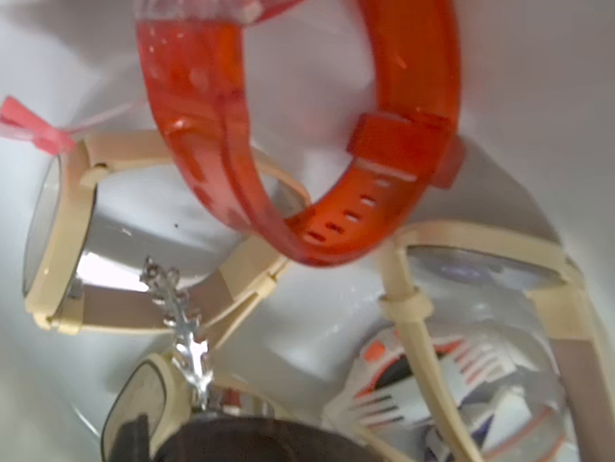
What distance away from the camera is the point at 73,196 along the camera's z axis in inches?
3.31

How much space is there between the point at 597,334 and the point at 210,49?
0.373ft

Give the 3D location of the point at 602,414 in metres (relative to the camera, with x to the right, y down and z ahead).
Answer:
(0.061, 0.037, 0.136)

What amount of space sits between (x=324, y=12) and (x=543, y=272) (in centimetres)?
7.4

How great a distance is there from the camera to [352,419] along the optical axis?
158 mm

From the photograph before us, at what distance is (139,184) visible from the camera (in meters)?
0.116

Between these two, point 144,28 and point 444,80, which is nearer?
point 144,28

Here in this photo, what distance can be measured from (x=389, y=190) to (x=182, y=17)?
0.068 metres

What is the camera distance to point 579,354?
0.139m

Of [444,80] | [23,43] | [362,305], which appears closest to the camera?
[23,43]

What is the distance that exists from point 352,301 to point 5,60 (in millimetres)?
114

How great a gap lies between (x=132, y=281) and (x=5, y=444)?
0.176 feet

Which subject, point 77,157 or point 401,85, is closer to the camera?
point 77,157

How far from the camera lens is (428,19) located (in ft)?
0.346

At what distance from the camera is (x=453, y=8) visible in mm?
105

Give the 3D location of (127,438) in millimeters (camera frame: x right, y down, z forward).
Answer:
(-33, 36, 85)

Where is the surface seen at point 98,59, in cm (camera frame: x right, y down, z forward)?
(-4.8, -3.7, 9.9)

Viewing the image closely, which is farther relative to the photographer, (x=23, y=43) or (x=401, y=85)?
(x=401, y=85)

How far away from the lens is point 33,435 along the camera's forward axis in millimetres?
127

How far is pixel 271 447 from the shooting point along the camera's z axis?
7.9 cm

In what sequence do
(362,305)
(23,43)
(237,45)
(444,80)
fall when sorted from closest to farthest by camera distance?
(237,45)
(23,43)
(444,80)
(362,305)

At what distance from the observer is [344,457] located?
0.275 ft

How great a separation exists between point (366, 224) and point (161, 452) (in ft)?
0.207
